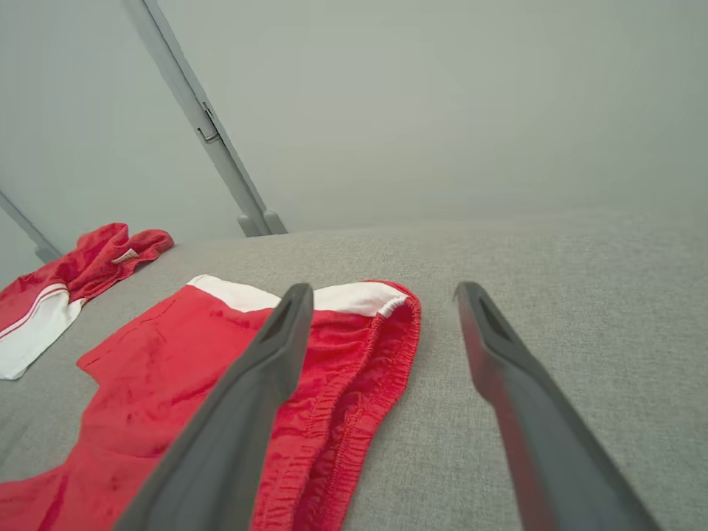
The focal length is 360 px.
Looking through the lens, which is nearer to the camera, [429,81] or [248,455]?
[248,455]

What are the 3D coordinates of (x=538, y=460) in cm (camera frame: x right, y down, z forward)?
(3.1, 3.3, 6.0)

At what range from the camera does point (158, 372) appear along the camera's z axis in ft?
0.993

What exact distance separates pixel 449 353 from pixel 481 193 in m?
0.454

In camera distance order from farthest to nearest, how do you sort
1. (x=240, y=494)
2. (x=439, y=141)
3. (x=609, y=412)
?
1. (x=439, y=141)
2. (x=609, y=412)
3. (x=240, y=494)

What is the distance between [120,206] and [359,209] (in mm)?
695

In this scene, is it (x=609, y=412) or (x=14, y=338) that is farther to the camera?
(x=14, y=338)

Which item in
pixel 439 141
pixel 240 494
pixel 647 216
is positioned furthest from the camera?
pixel 439 141

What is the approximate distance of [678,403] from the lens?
0.575 feet

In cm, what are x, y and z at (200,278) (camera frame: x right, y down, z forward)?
(-16.9, 1.4, 41.0)

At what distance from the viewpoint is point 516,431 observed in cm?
6.6

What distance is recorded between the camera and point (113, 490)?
0.228m

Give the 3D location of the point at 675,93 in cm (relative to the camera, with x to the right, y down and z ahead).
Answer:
(41.1, -22.1, 43.1)

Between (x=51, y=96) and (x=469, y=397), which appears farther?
(x=51, y=96)

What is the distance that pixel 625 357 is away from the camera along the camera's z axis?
20.2 cm

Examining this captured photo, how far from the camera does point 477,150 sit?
1.901 feet

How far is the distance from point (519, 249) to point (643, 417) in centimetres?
15.5

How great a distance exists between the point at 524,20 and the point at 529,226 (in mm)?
306

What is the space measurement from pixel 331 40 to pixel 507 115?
28.7 cm

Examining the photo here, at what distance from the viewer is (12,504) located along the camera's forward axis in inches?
10.09

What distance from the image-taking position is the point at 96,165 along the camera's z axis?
92.5cm

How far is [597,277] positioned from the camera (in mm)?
252

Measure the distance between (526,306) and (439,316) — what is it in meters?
0.061
